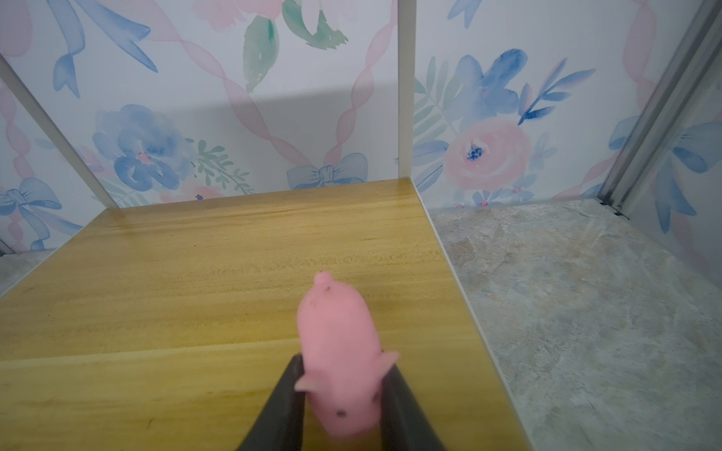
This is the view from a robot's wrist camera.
**Question:** Next: the point at (x=272, y=17) or the point at (x=307, y=311), which is closer to the camera? Tell me briefly.
**Answer:** The point at (x=307, y=311) sits closer.

**Question:** Camera-to-pig near (x=335, y=343) range? Tell me briefly.
**Answer:** It's about 3.3 in away.

**Question:** Tell me the distance from the viewpoint to the point at (x=122, y=174). Tell me briefly.
**Answer:** Roughly 17.5 in.

**Question:** Depth to the point at (x=137, y=104), please. Tell me briefly.
**Answer:** Roughly 15.0 in.

**Question:** Which of these is closer to the viewer: the point at (x=411, y=224) or the point at (x=44, y=178)? Tell me briefly.
**Answer:** It's the point at (x=411, y=224).

**Question:** Any idea how far the point at (x=122, y=174) is from the pig near (x=335, y=343)? Tell me briefly.
**Answer:** ~21.2 in

